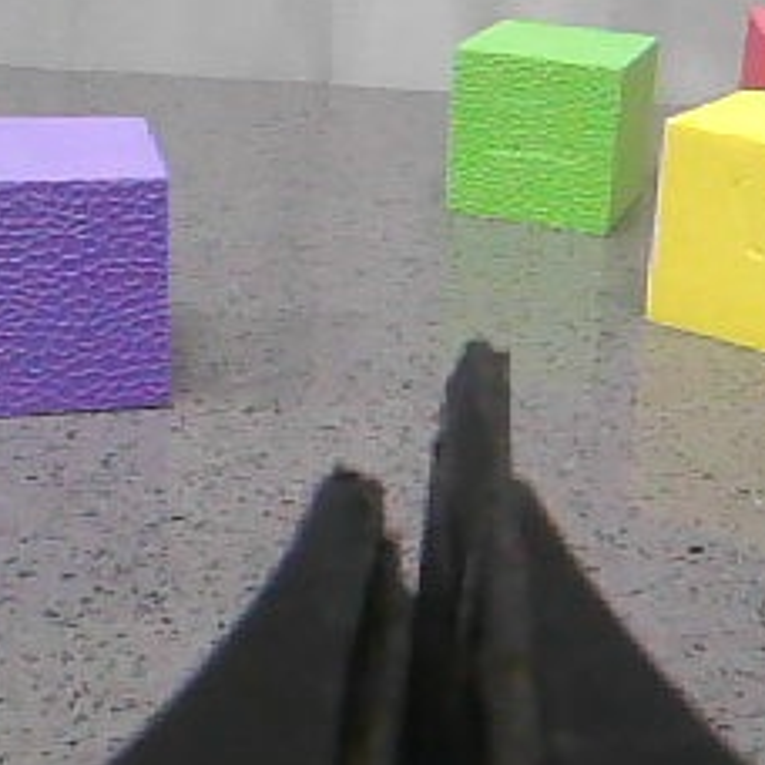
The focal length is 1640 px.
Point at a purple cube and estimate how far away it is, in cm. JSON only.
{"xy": [41, 213], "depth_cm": 38.7}
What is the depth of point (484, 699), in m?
0.089
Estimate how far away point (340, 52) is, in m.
0.766
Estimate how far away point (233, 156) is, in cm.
64.0
